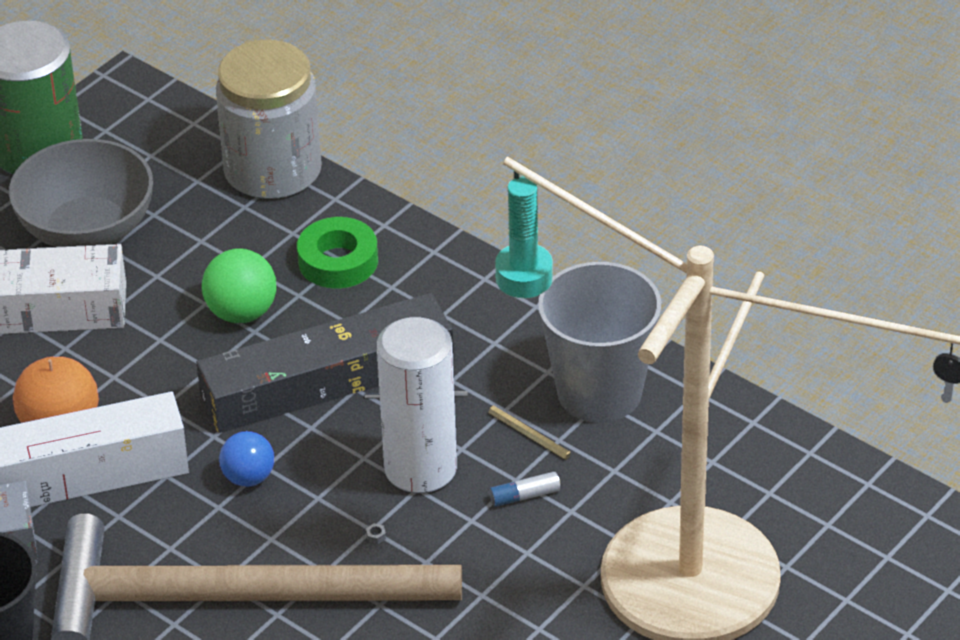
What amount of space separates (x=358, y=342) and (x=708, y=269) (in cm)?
42.4

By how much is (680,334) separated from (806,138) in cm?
38.1

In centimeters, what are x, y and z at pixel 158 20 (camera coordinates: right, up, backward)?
(-41.1, 38.3, -423.9)

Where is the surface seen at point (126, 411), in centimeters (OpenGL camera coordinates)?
(-25.8, -6.7, -241.8)

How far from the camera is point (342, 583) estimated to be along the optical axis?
7.635 feet

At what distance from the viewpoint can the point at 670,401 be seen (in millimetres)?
2482

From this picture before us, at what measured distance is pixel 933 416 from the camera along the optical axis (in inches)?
145.39

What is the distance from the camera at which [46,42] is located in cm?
263.4

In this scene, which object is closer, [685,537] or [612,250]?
[685,537]

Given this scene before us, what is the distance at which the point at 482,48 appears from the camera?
418.3 cm

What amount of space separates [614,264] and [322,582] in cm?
33.4

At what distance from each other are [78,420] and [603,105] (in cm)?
177.4

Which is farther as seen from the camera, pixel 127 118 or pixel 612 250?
pixel 612 250

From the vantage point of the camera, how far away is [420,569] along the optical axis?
233.1cm

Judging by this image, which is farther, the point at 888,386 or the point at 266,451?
the point at 888,386

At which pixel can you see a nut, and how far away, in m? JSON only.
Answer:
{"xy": [376, 529], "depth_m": 2.389}

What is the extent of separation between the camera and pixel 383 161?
4029 millimetres

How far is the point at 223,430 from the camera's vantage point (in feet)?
8.094
